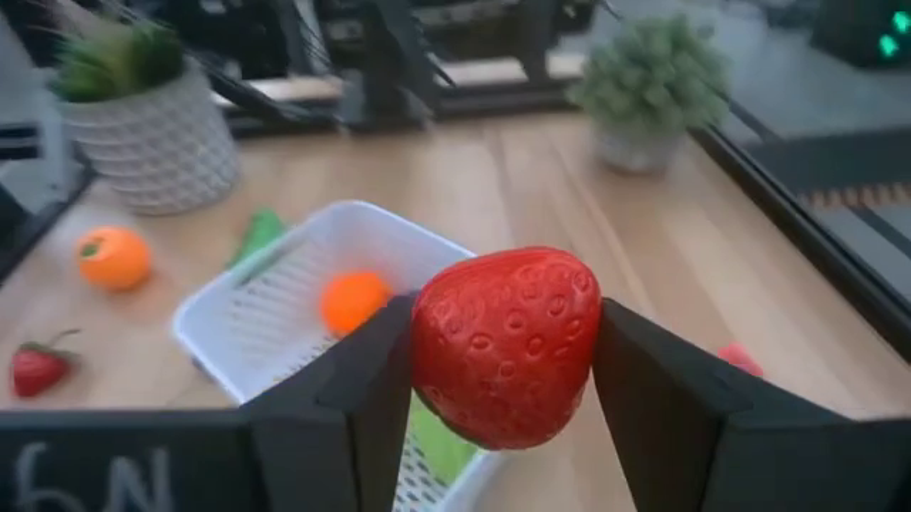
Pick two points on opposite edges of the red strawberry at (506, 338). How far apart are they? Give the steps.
True size ≈ 4.3 cm
Edge pixels: (506, 251), (506, 448)
Apparent size = 448 − 251 = 197 px
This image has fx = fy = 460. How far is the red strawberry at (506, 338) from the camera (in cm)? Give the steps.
Depth = focal length × true size / apparent size = 460 × 4.3 / 197 = 10.0 cm
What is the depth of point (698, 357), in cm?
7.7
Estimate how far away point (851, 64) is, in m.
2.739
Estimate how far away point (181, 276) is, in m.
0.418
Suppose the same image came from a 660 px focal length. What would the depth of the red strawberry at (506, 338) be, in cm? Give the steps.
Depth = focal length × true size / apparent size = 660 × 4.3 / 197 = 14.4 cm
